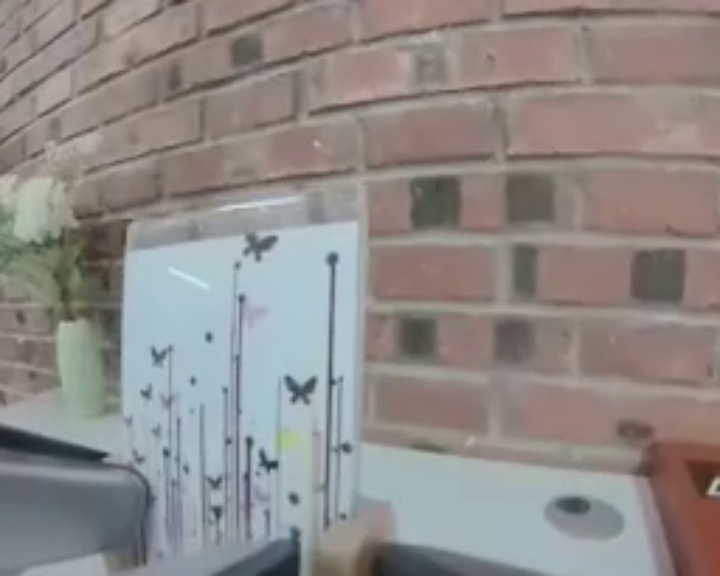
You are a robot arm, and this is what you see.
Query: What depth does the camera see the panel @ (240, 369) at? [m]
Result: 0.114 meters
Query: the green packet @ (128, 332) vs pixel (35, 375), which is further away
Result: I can't find the green packet in this picture.
